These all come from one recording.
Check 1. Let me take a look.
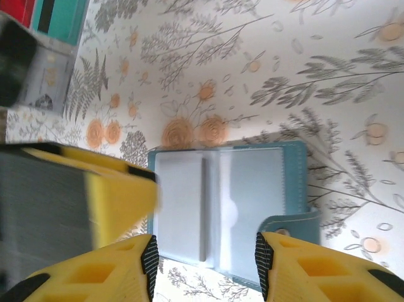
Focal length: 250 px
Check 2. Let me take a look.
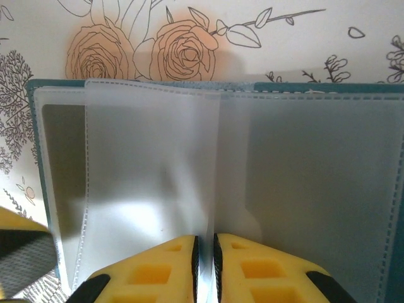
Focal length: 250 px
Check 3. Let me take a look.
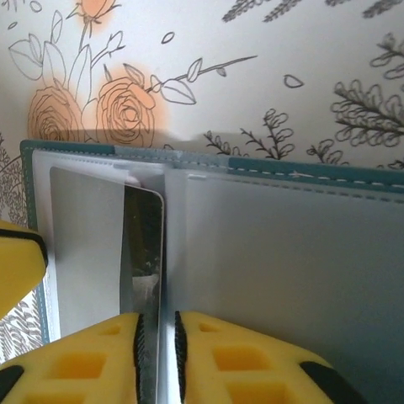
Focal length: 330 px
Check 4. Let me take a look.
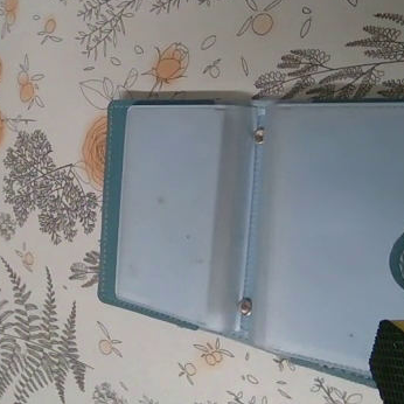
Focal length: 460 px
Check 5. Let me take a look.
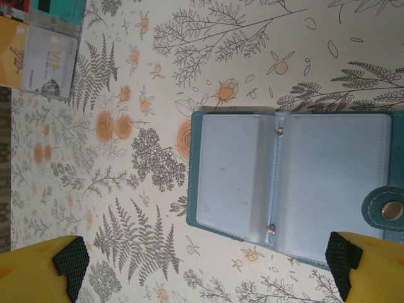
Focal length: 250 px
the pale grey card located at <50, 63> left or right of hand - left
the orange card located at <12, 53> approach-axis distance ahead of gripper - 11.2 in
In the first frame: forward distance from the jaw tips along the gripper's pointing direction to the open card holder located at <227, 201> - 3.6 in
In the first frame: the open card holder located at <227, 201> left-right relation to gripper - right
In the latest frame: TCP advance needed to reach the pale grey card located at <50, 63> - 11.7 in
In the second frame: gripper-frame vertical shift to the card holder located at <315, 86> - up 2.3 in
